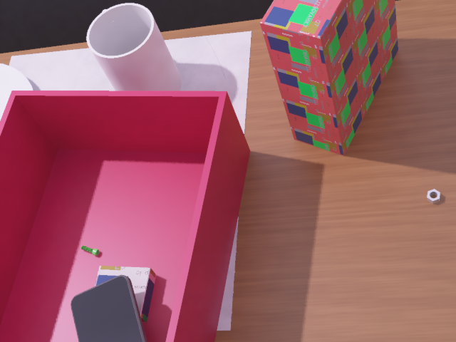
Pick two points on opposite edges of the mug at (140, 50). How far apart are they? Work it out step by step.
Physical span ~ 8.1 cm
Edge pixels: (102, 68), (163, 40)
Apparent span = sqrt((163 - 102)**2 + (68 - 40)**2) = 67 px
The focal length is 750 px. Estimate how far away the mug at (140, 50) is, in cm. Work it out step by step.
Distance = focal length * physical span / apparent span = 750 * 8.1 / 67 = 90.7 cm
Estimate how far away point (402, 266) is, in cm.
77.2
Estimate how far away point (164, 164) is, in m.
0.903
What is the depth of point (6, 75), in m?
1.027
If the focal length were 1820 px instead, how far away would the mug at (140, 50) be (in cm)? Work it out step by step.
Distance = focal length * physical span / apparent span = 1820 * 8.1 / 67 = 220.0 cm
